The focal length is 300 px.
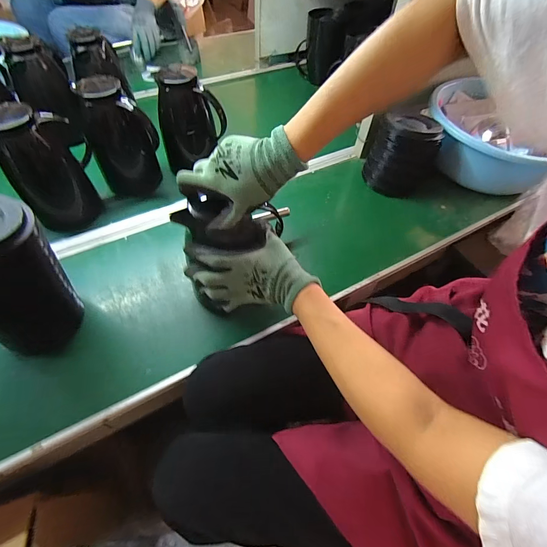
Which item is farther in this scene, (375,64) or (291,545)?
(291,545)

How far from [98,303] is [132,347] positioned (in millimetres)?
116

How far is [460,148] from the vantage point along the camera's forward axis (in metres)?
0.706

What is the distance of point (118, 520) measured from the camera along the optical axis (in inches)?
20.06

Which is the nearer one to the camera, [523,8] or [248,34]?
[523,8]

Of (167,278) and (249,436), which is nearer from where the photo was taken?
(249,436)

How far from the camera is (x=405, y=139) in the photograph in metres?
0.654

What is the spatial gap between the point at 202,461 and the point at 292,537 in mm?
141

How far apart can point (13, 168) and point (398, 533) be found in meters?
0.828

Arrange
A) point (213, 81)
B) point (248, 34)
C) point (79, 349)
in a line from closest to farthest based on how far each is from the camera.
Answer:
point (79, 349) → point (213, 81) → point (248, 34)

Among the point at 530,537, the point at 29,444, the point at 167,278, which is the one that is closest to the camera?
the point at 530,537

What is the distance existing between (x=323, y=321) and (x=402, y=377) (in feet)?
0.329

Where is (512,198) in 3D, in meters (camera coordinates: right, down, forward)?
(0.599, -0.187, 0.759)

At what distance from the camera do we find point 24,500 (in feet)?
1.507

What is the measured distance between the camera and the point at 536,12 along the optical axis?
0.229m

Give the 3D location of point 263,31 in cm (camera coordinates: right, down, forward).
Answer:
(-3.2, -79.8, 100.3)

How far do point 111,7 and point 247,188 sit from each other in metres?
1.315

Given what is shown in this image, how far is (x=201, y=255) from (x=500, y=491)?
0.359m

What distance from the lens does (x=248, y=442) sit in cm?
41.4

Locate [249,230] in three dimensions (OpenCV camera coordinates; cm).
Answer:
(-3.7, -6.5, 46.7)

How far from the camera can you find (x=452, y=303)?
42.9 cm

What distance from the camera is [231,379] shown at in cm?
45.2

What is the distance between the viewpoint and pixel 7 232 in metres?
0.369
